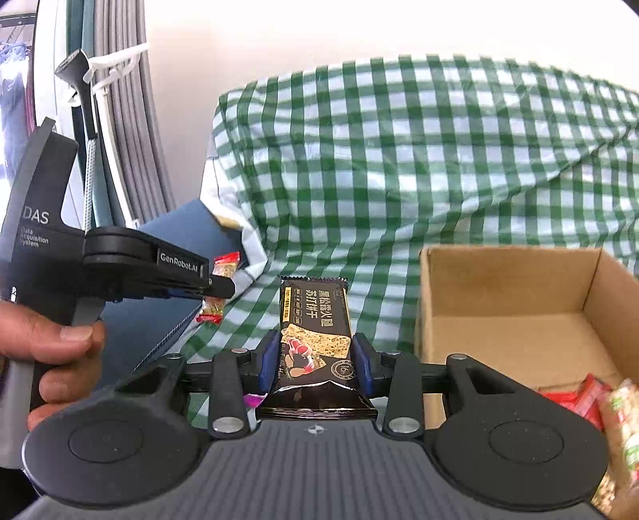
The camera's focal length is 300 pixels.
Prompt: If I'm looking through this camera, how far away is the spot at pixel (368, 280)? Measure in cm. Digits only.
Response: 53.4

Prompt: How much distance separates the camera from the spot at pixel (182, 82)? Measure in cm. Digits only.
Response: 79.0

Prompt: Calculate the distance from the spot at pixel (182, 82) to the spot at pixel (453, 236). Measure in cm. Digits only.
Response: 94.6

